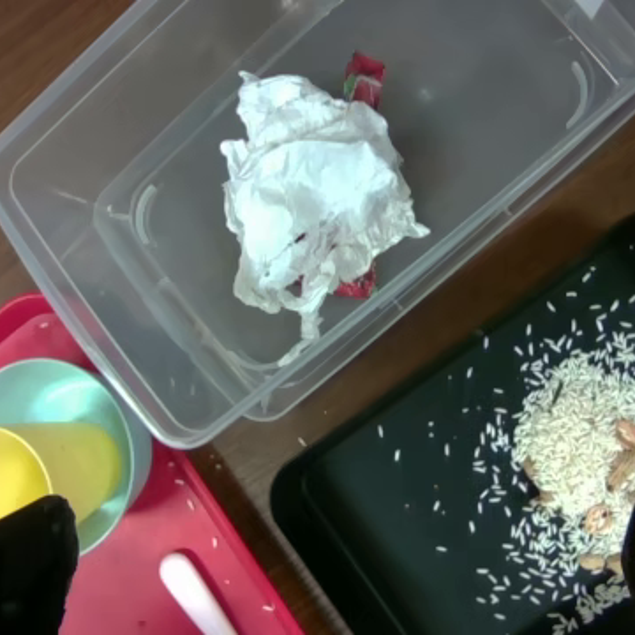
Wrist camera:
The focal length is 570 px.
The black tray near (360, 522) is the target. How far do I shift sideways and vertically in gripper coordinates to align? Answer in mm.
6 millimeters to the right; 190 millimeters down
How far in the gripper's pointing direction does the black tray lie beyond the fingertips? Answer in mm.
Around 194 millimeters
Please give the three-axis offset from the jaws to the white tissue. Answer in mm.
19 millimeters to the left; 5 millimeters up; 241 millimeters forward
